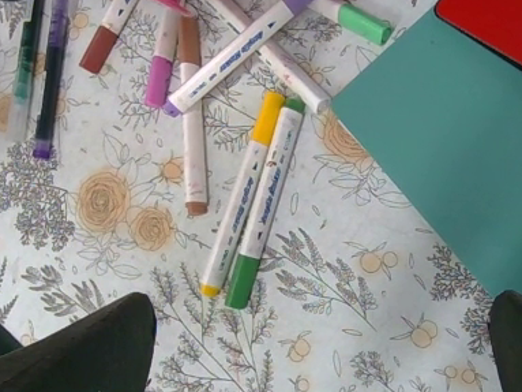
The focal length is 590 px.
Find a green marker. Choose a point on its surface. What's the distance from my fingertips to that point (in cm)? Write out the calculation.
Where the fingertips would meet: pixel (321, 305), depth ≈ 14.9 cm
Green marker: pixel (273, 180), depth ≈ 33.2 cm
Ahead = object depth − fingertip depth = 33.2 − 14.9 = 18.3 cm
Right of the fingertips ≈ -2.8 cm
Down from the fingertips ≈ -4.7 cm
Straight-line distance = √(ahead² + right² + down²) = √(18.3² + (-2.8)² + (-4.7)²) = 19.1 cm
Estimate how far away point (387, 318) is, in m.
0.313
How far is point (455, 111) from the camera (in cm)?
31.0
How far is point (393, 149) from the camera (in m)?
0.319
